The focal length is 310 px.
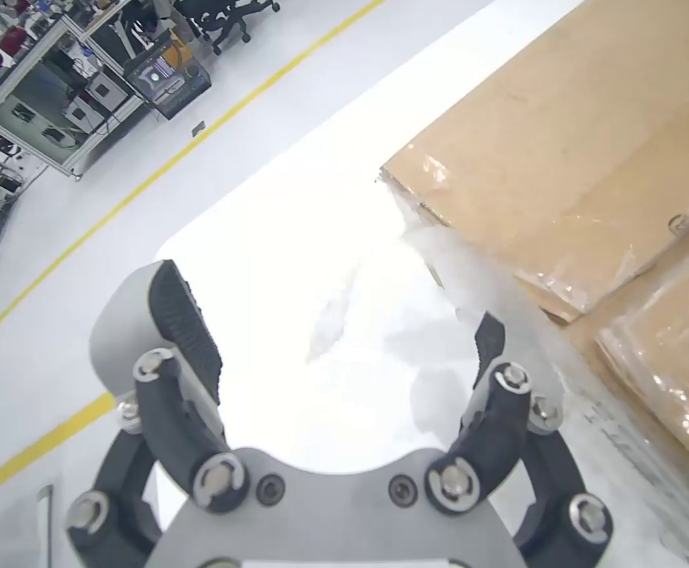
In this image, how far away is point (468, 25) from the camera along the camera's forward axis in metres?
0.427

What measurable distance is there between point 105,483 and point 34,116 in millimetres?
3769

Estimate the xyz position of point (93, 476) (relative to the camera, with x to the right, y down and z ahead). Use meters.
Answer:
(-1.025, 0.790, 1.209)

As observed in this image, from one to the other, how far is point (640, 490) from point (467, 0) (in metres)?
2.112

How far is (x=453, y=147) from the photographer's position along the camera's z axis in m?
0.153

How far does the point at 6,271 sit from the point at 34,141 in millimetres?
1269

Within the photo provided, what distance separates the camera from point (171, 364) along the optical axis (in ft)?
0.267

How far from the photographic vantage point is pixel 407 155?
0.163 meters

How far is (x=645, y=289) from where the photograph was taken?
99mm

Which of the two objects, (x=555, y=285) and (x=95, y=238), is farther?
(x=95, y=238)

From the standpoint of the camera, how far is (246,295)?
1.330 feet

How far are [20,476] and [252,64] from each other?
2867mm

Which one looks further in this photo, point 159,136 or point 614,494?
point 159,136

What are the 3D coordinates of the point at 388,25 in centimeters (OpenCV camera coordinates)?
(24.9, -147.6, 166.9)

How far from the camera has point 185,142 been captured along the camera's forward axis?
209.0 centimetres

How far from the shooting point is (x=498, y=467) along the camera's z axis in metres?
0.068

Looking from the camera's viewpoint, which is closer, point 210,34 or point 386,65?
point 386,65

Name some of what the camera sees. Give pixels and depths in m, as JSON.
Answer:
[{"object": "box", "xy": [584, 121], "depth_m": 0.130}]
